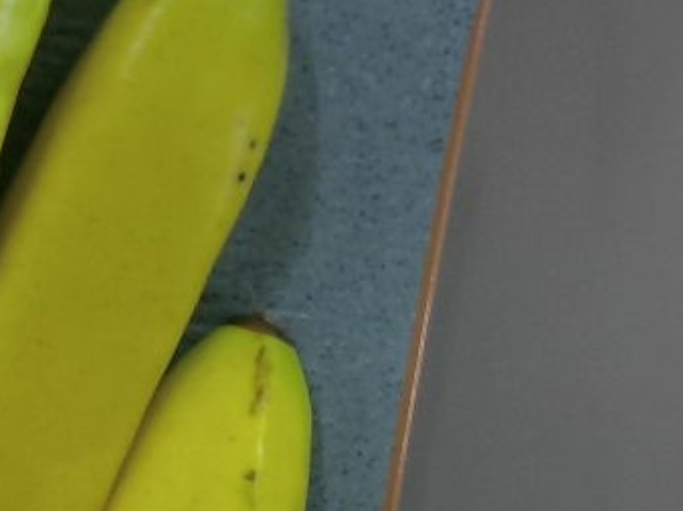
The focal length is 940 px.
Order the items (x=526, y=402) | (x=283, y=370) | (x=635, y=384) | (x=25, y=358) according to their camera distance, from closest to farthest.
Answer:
(x=25, y=358) → (x=283, y=370) → (x=526, y=402) → (x=635, y=384)

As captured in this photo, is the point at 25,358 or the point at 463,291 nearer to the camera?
the point at 25,358

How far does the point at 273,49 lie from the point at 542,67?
15.5 cm

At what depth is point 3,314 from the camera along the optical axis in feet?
0.510

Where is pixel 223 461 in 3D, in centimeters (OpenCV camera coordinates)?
(-2.2, 3.8, 17.2)

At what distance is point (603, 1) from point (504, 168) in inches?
2.61

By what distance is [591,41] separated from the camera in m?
0.313

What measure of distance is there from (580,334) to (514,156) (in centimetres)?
7.5

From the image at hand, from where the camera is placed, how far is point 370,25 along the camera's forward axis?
0.194 metres

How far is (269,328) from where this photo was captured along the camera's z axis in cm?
20.2

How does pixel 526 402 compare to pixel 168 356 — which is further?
pixel 526 402

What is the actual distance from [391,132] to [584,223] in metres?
0.145

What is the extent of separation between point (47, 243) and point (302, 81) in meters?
0.064

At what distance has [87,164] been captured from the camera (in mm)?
157

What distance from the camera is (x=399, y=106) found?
0.201 meters

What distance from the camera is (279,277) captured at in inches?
7.96

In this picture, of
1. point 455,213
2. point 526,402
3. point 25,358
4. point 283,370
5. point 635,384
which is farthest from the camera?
point 635,384

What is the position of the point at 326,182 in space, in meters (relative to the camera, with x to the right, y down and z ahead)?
(-0.003, -0.015, 0.201)

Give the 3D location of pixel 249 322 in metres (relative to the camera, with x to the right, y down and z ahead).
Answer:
(-0.019, 0.014, 0.199)

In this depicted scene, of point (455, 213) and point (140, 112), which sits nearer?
point (140, 112)

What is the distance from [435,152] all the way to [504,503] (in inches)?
6.64

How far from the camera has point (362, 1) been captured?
0.192 metres

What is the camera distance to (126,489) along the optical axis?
0.171 meters
